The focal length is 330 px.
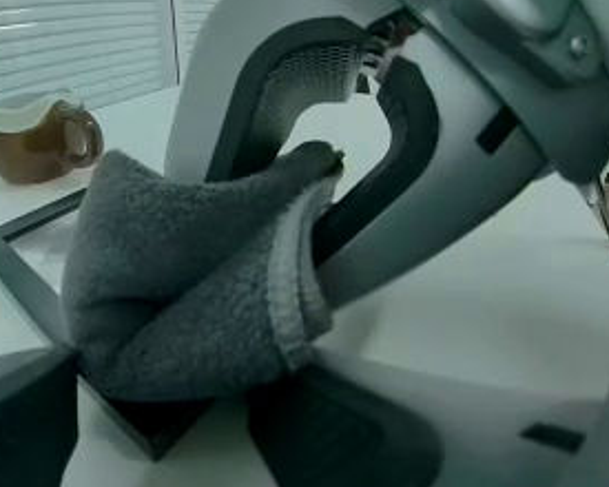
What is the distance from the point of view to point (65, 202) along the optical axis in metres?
0.169

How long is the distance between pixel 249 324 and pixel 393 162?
67mm

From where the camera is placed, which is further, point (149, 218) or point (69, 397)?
point (149, 218)

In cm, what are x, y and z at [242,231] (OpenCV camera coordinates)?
(-1.9, -0.4, 10.8)

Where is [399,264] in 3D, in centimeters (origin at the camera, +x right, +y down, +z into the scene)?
(3.2, 0.7, 12.1)

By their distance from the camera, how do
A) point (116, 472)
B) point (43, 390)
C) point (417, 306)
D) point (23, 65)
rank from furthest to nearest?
point (23, 65), point (417, 306), point (116, 472), point (43, 390)

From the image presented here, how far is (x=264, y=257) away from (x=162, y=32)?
0.636m

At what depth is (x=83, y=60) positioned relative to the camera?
0.382 m

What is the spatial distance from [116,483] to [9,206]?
0.726 ft

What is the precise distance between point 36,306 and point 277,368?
0.355ft

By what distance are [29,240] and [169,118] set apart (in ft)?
1.048

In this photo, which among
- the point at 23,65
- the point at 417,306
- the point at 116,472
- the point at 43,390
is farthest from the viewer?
the point at 23,65

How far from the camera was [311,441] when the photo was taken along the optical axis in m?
0.062

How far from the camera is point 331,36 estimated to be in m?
0.101

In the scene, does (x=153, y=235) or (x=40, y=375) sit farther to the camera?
(x=153, y=235)

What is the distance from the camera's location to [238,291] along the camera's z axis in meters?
0.101

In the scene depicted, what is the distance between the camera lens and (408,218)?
0.371 feet

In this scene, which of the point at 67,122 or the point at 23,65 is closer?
the point at 67,122

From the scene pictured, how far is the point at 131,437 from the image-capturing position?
97mm

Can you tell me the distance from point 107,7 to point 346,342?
1.875ft

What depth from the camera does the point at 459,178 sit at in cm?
10.8

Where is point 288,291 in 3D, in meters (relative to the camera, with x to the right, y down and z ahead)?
(-0.004, 0.013, 0.099)

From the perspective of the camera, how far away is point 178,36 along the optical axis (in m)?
0.546
